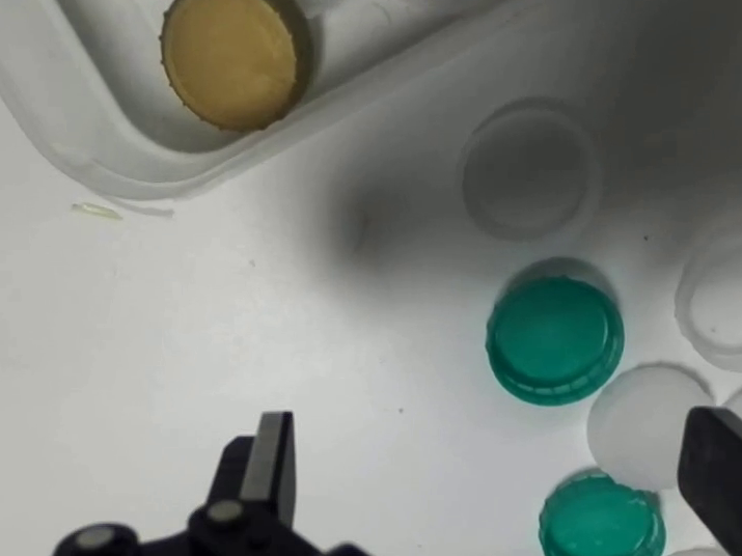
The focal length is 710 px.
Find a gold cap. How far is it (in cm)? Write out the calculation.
Position in the image: (229, 55)
Opposite edges: (161, 57), (314, 57)
Span in pixels = 314 - 161 = 153 px
Actual span ≈ 4.0 cm
Distance = focal length * actual span / span in pixels = 710 * 4.0 / 153 = 18.6 cm
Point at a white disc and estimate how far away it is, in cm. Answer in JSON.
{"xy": [644, 426], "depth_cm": 22.8}
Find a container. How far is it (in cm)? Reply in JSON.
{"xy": [55, 95], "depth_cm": 17.7}
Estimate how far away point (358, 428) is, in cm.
23.6
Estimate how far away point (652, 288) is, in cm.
21.6
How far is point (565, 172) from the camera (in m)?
0.20
